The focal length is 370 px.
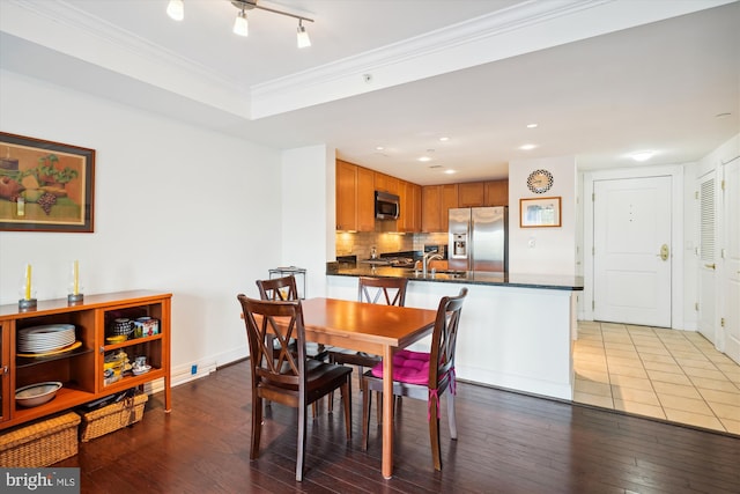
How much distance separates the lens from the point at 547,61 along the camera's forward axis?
2137mm

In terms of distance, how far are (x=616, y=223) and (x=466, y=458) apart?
189 inches

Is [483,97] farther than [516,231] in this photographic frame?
No

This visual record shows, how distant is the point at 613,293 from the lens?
5.55 metres

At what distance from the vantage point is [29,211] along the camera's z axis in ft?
7.78

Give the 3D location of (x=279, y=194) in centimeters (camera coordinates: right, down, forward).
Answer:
(-105, -60, 428)

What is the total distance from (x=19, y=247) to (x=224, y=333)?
1.79 m

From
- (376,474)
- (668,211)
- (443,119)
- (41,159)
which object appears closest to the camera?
(376,474)

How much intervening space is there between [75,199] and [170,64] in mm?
1145

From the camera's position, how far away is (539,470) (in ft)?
6.59

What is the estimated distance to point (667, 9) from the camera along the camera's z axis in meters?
1.73

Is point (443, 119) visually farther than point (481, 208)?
No

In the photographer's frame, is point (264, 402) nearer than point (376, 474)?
No

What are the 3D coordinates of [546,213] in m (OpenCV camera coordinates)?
(2.21, -0.42, 4.65)

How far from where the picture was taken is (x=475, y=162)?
482 centimetres

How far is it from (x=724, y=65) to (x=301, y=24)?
8.07 ft

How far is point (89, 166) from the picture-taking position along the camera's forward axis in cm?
264

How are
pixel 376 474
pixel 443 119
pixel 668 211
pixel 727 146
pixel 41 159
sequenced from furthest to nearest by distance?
pixel 668 211 > pixel 727 146 > pixel 443 119 > pixel 41 159 > pixel 376 474

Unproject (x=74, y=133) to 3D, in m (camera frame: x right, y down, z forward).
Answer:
(-2.05, -0.79, 2.58)

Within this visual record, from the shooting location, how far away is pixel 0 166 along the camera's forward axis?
2246mm

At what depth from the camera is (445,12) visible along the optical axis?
2.07 meters

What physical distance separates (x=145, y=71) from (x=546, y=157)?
13.9 feet

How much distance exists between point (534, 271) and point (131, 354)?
4392 mm
